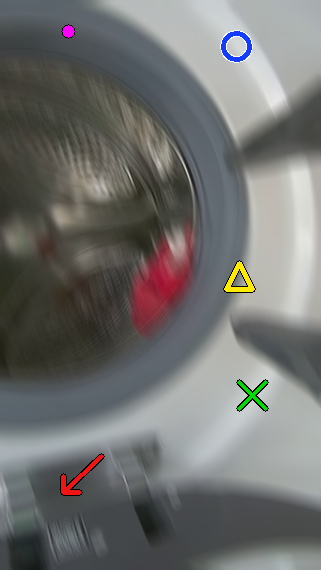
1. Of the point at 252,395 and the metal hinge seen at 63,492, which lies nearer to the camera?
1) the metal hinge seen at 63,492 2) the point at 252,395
1
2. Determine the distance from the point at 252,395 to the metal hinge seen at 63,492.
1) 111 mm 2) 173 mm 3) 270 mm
2
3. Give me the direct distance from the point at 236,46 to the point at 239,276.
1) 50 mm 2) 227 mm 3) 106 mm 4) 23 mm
2
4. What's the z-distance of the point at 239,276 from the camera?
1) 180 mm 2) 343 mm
2
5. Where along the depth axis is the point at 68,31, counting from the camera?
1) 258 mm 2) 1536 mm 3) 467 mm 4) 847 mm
1
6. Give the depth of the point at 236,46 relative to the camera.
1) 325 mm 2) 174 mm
1
